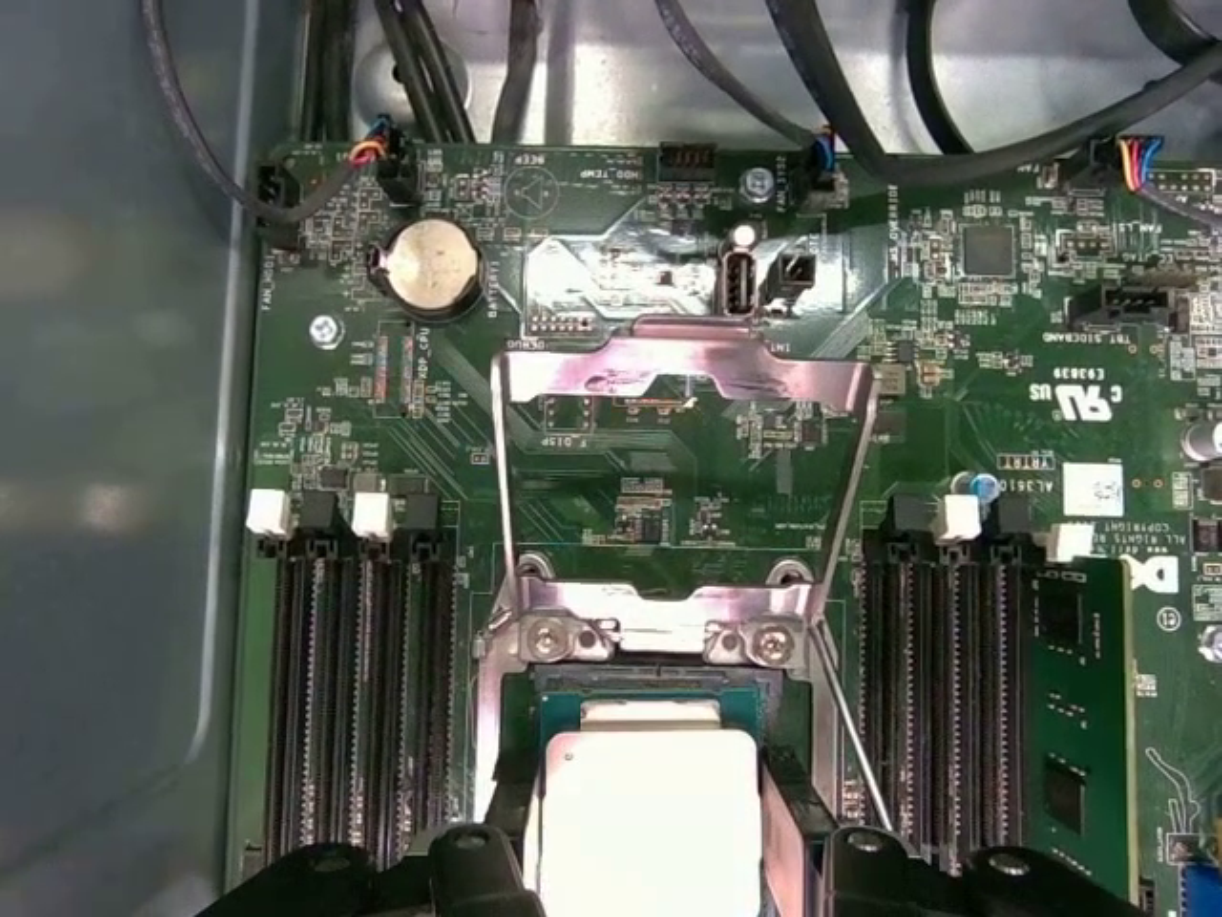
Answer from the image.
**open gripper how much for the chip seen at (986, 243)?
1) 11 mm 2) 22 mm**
1

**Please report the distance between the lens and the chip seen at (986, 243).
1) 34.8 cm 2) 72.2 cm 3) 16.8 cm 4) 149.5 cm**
3

